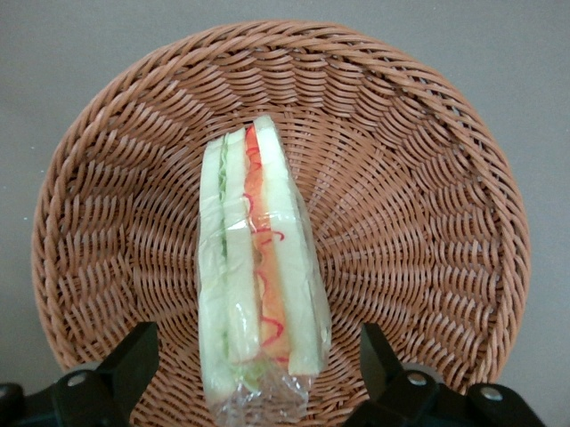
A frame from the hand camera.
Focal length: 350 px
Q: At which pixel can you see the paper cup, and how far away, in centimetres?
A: not in frame
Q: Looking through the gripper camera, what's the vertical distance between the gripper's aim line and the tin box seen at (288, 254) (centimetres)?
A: tin box not visible
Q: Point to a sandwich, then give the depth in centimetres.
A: (258, 276), 14.4 centimeters
